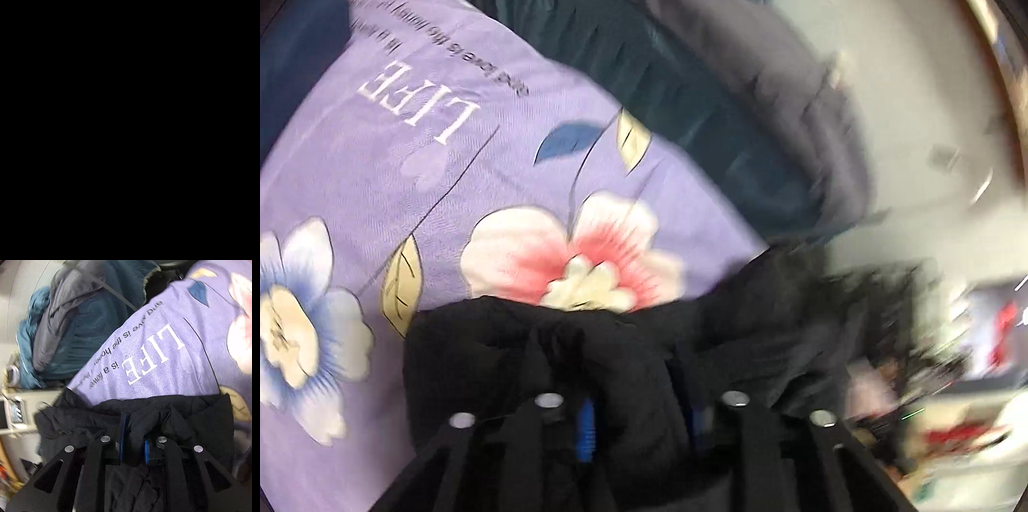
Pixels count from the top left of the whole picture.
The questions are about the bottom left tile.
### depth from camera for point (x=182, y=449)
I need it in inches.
2.7 in

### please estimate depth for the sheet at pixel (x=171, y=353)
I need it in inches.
5.3 in

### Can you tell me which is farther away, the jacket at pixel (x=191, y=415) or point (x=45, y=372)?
point (x=45, y=372)

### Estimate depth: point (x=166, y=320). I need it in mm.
135 mm

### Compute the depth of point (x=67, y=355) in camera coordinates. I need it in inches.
30.7 in

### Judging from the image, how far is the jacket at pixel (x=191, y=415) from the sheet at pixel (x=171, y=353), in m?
0.076 m

